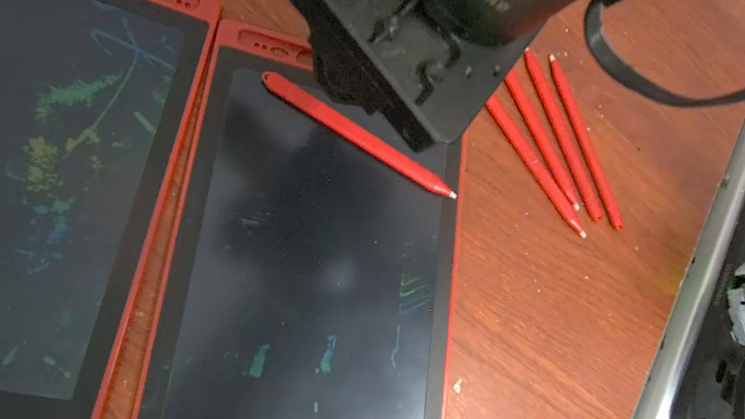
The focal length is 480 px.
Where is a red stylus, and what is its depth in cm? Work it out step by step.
Pixel: (275, 83)
Opposite edges: (263, 75), (454, 198)
Span in pixels = sqrt((454 - 263)^2 + (198 - 75)^2) = 227 px
True span ≈ 11.8 cm
Distance from the camera = focal length * true span / span in pixels = 480 * 11.8 / 227 = 25.0 cm
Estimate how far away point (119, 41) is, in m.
0.231
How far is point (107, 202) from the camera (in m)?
0.215
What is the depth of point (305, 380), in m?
0.228
